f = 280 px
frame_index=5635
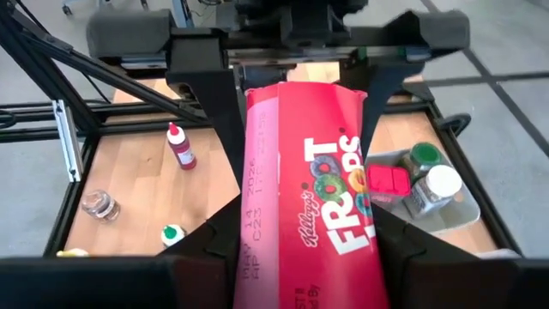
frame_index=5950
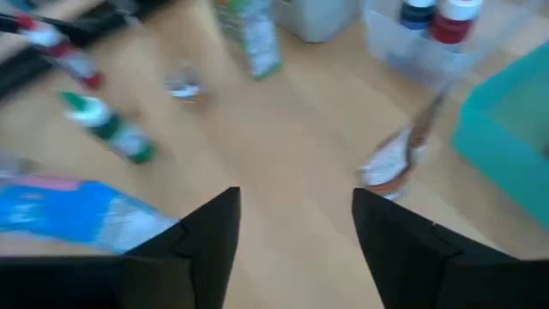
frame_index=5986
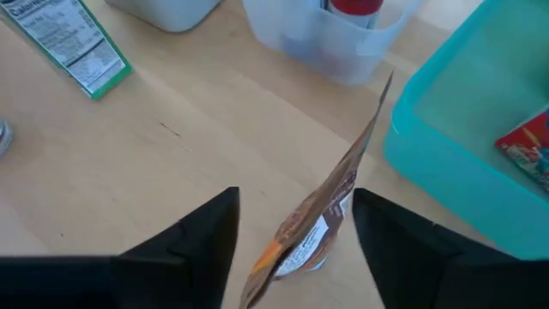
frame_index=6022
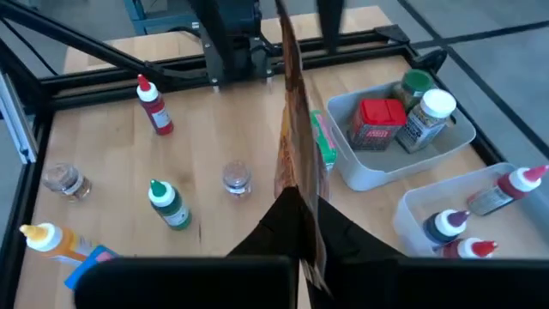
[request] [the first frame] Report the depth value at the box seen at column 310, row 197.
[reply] roughly 6.8 cm
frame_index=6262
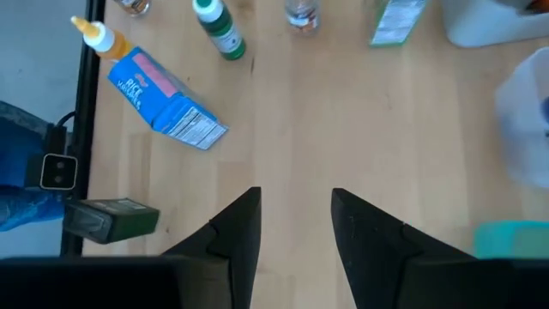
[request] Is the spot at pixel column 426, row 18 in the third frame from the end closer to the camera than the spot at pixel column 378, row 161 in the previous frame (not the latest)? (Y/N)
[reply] Y
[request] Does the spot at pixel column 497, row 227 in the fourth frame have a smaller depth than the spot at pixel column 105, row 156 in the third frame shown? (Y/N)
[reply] N
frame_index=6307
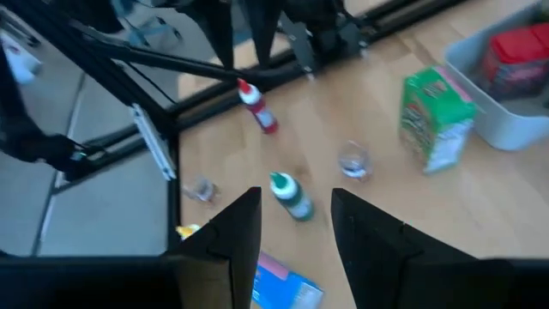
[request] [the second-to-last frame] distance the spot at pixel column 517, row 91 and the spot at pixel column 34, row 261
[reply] roughly 35.3 cm
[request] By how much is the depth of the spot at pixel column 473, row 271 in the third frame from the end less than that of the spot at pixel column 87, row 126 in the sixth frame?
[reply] 234.1 cm
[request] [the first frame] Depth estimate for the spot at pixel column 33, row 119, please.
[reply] roughly 59.8 cm
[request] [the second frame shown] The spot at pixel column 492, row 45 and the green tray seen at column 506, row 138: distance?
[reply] roughly 17.8 cm
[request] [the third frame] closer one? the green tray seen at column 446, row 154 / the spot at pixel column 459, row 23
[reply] the green tray seen at column 446, row 154
